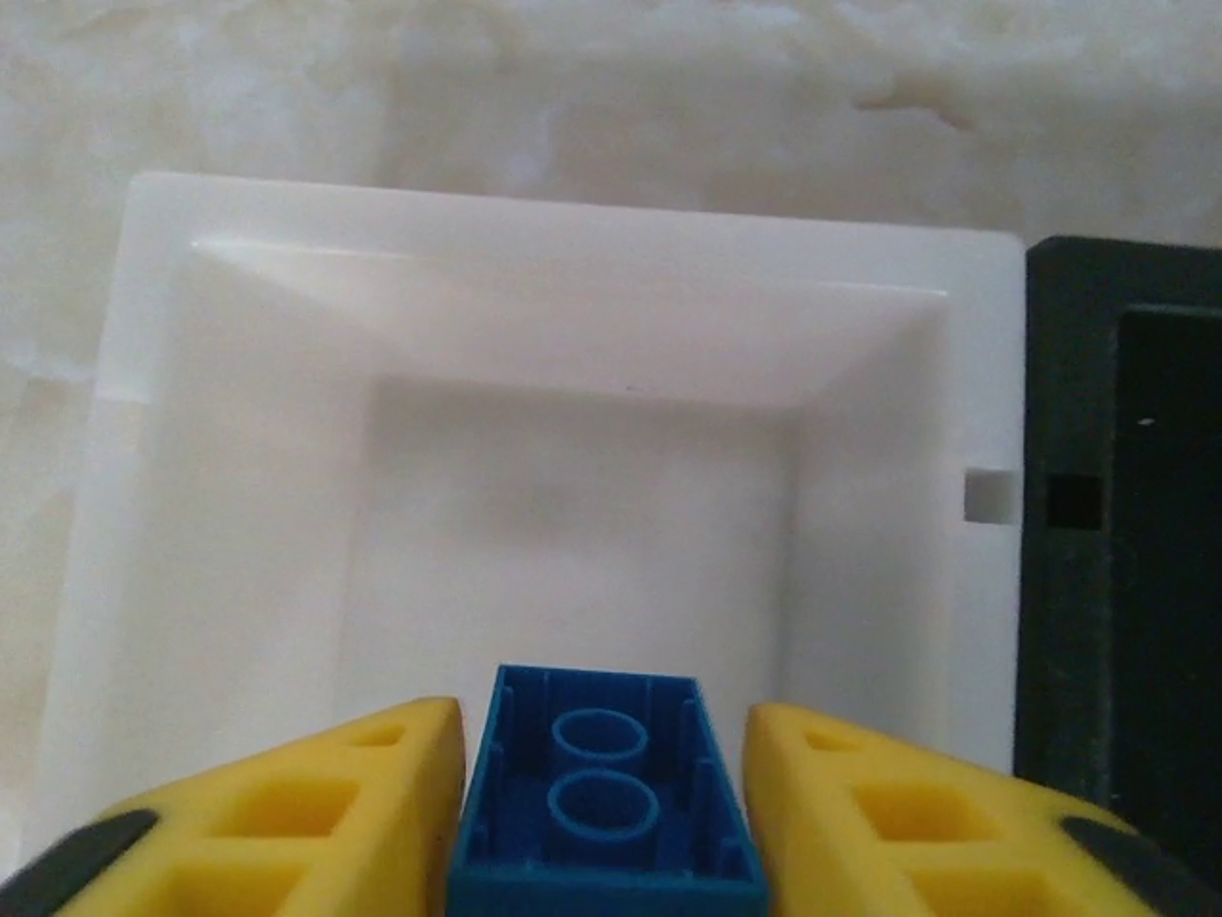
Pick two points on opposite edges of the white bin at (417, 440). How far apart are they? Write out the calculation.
True size ≈ 12.0 cm
Edges: (76, 513), (1018, 549)
Apparent size = √((1018 − 76)² + (549 − 513)²) = 943 px
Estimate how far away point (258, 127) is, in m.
0.184
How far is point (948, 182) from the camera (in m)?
0.180
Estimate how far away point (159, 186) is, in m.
0.100
